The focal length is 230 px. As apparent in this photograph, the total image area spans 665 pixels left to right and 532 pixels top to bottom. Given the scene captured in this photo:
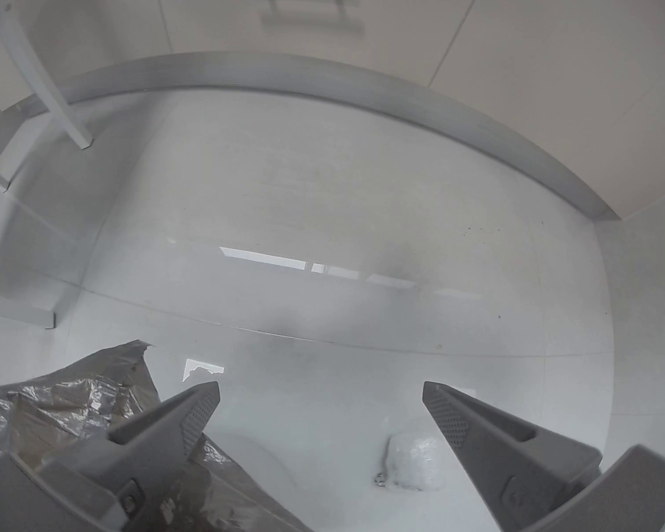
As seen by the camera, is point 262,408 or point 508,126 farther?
point 508,126

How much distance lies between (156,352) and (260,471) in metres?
0.191

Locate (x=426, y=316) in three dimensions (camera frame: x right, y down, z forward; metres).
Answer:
(0.132, 0.069, 0.304)

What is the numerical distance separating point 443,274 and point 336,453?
0.940ft

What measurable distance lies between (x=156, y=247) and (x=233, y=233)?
0.114 m

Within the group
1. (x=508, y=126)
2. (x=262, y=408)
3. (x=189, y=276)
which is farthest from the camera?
(x=508, y=126)

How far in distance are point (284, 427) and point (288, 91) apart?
1.923ft

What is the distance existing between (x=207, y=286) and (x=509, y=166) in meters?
0.703

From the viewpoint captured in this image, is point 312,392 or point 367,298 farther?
point 367,298

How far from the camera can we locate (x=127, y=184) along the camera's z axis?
0.928 ft

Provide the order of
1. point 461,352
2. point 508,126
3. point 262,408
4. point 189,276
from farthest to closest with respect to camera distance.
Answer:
point 508,126
point 461,352
point 189,276
point 262,408

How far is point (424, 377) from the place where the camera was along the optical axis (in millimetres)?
277

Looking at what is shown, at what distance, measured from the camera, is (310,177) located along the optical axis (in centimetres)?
34.1

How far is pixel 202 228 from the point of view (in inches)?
11.18

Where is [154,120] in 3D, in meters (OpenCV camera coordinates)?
(-0.350, -0.297, 0.333)

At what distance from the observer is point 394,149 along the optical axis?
397 mm

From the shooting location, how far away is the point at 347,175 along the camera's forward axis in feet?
1.163

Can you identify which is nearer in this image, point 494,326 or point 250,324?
point 250,324

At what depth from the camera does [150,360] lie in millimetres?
218

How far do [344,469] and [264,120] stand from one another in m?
0.553

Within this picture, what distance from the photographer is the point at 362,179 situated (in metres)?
0.357

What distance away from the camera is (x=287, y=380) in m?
0.245

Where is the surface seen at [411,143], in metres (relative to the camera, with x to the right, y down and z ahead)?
(0.158, -0.241, 0.413)
